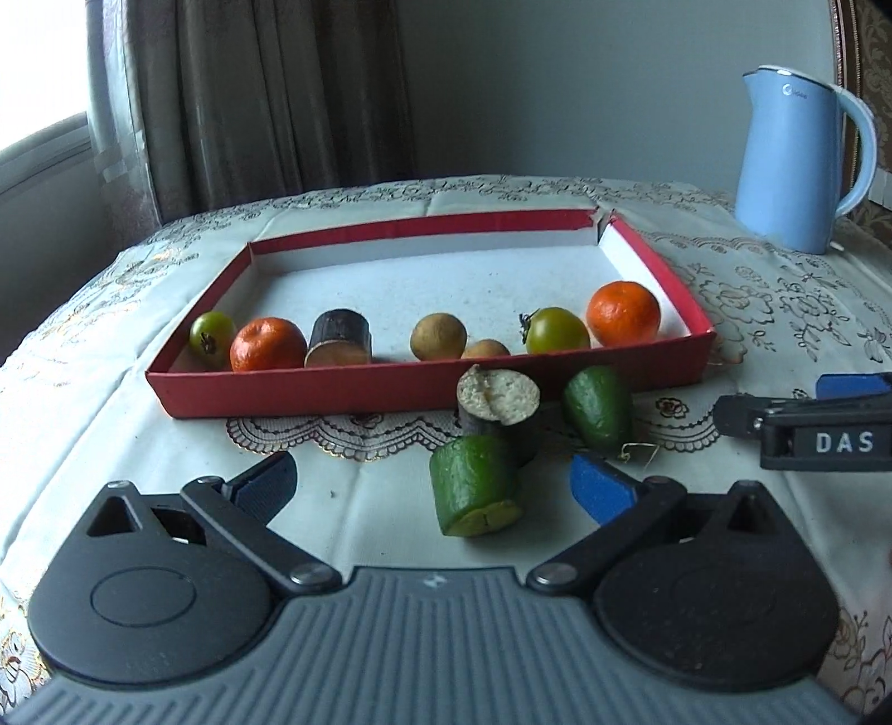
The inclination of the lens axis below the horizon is 39 deg.
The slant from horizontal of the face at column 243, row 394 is 86 deg.
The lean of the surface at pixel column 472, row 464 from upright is 80 deg.
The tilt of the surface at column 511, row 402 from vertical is 89 deg.
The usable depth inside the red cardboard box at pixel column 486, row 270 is 32 millimetres.
